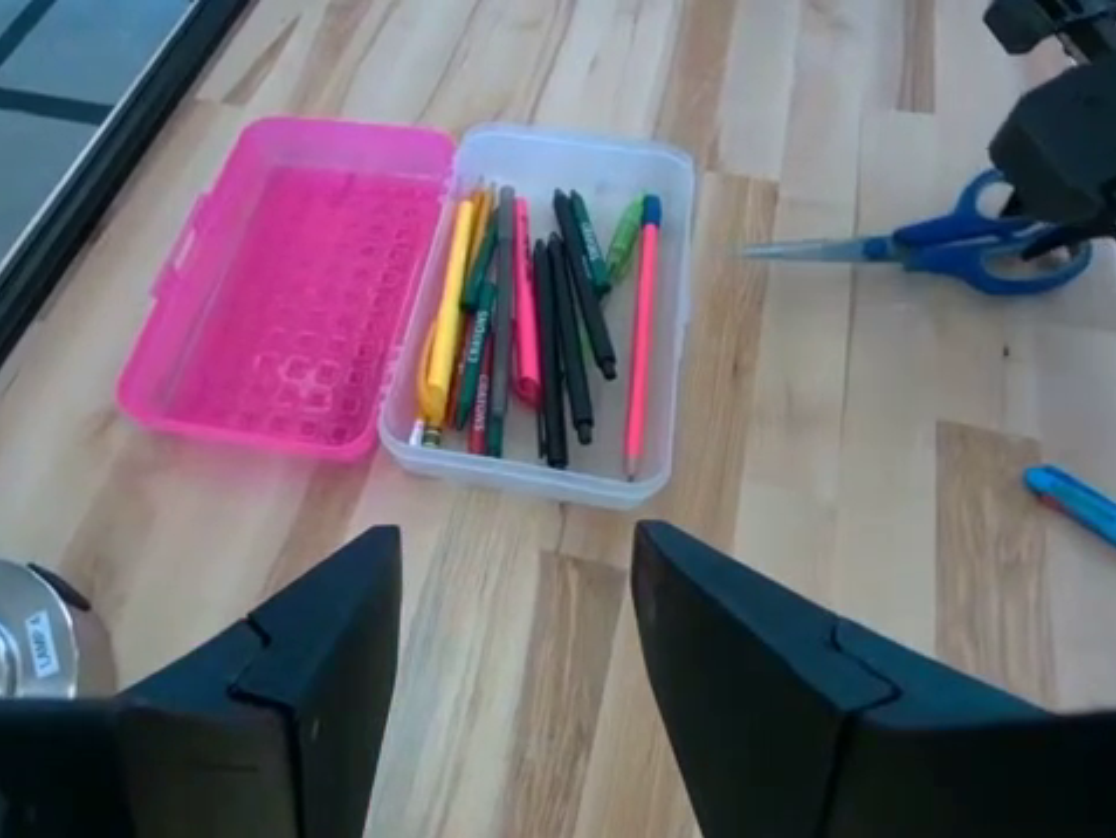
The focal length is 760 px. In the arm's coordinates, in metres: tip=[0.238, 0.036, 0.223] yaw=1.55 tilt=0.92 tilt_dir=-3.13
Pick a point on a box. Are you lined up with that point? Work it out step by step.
Box: at (298, 284)
Going straight down, the gripper lands at: (504, 787)
Gap right in the image ≈ -0.108 m
Gap up in the image ≈ 0.261 m
Image right, in the arm's axes = (cos(yaw), sin(yaw)) = (cos(1.55), sin(1.55)) = (0.021, 1.000)
Image up, in the arm's axes = (-sin(yaw), cos(yaw)) = (-1.000, 0.021)
Move = gap right × image right + gap up × image up = -0.108 × (0.021, 1.000) + 0.261 × (-1.000, 0.021) = (-0.263, -0.103) m
Target = tip + move = (0.238, 0.036) + (-0.263, -0.103) = (-0.025, -0.067) m
Length of the move = √((-0.263)² + (-0.103)²) = 0.282 m
Lined up (within 0.02 m)? 0.282 ≥ 0.02, so no
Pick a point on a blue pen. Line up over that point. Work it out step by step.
Blue pen: at (1068, 495)
Going straight down, the gripper lands at: (504, 787)
Gap right in the image ≈ 0.258 m
Gap up in the image ≈ 0.115 m
Image right, in the arm's axes = (cos(yaw), sin(yaw)) = (cos(1.55), sin(1.55)) = (0.021, 1.000)
Image up, in the arm's axes = (-sin(yaw), cos(yaw)) = (-1.000, 0.021)
Move = gap right × image right + gap up × image up = 0.258 × (0.021, 1.000) + 0.115 × (-1.000, 0.021) = (-0.110, 0.260) m
Target = tip + move = (0.238, 0.036) + (-0.110, 0.260) = (0.128, 0.296) m
Length of the move = √((-0.110)² + 0.260²) = 0.282 m
Lined up before moving (within 0.02 m)? 0.282 ≥ 0.02, so no
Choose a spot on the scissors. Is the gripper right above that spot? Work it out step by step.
Scissors: at (969, 244)
Going straight down, the gripper lands at: (504, 787)
Gap right in the image ≈ 0.255 m
Gap up in the image ≈ 0.254 m
Image right, in the arm's axes = (cos(yaw), sin(yaw)) = (cos(1.55), sin(1.55)) = (0.021, 1.000)
Image up, in the arm's axes = (-sin(yaw), cos(yaw)) = (-1.000, 0.021)
Move = gap right × image right + gap up × image up = 0.255 × (0.021, 1.000) + 0.254 × (-1.000, 0.021) = (-0.249, 0.260) m
Target = tip + move = (0.238, 0.036) + (-0.249, 0.260) = (-0.011, 0.296) m
Length of the move = √((-0.249)² + 0.260²) = 0.360 m
Lined up (within 0.02 m)? 0.360 ≥ 0.02, so no
